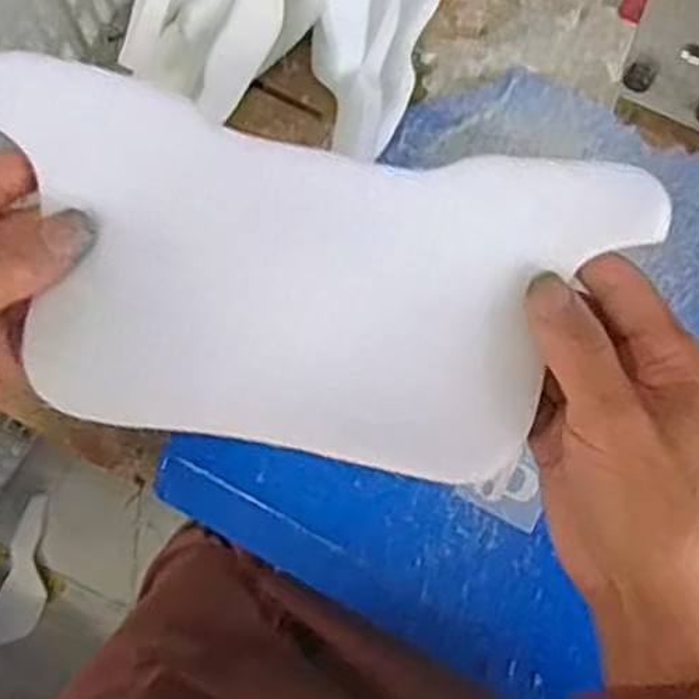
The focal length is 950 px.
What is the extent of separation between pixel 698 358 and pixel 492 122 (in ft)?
0.876

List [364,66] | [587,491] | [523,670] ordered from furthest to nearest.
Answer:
[364,66], [523,670], [587,491]

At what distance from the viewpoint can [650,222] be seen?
0.353 metres

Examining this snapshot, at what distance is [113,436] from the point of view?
0.517 meters

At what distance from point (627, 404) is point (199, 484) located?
26.2 centimetres

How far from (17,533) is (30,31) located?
67.5 cm

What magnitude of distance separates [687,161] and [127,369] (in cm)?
36.3

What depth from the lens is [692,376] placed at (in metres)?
0.334

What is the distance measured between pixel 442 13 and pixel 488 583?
1.124ft

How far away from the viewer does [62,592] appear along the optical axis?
1.102 metres

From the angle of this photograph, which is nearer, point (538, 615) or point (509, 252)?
point (509, 252)

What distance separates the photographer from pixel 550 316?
0.351m

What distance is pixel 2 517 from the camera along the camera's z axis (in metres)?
1.137

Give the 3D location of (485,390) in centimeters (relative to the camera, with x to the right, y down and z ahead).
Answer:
(5.0, 1.5, 34.8)

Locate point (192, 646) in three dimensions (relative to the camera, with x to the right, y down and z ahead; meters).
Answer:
(-0.094, 0.179, 0.584)

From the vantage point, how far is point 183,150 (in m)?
0.357

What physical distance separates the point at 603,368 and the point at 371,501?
0.203 meters

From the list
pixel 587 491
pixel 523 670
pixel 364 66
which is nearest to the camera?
pixel 587 491

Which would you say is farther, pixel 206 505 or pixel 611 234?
pixel 206 505

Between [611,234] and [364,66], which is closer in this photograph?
[611,234]

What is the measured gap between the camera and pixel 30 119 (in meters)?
0.350

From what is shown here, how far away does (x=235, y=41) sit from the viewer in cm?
51.4

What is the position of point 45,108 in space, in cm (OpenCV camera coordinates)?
(-11.0, -8.8, 35.0)
